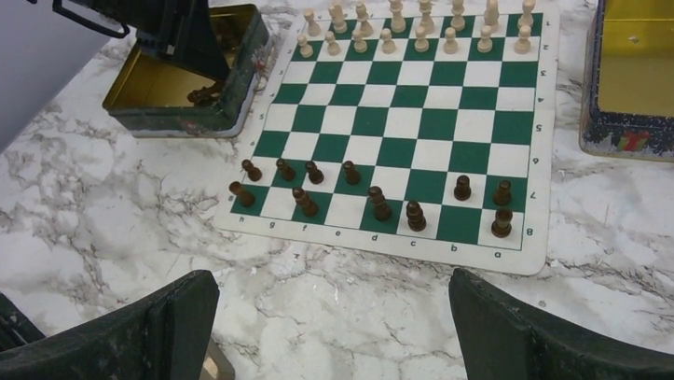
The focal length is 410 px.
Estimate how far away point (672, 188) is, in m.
0.344
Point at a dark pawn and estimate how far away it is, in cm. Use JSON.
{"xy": [306, 203], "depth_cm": 40.4}
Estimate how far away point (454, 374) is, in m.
0.324
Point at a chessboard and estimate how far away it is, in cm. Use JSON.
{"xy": [393, 144], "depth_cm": 43.0}
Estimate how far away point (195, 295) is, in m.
0.129
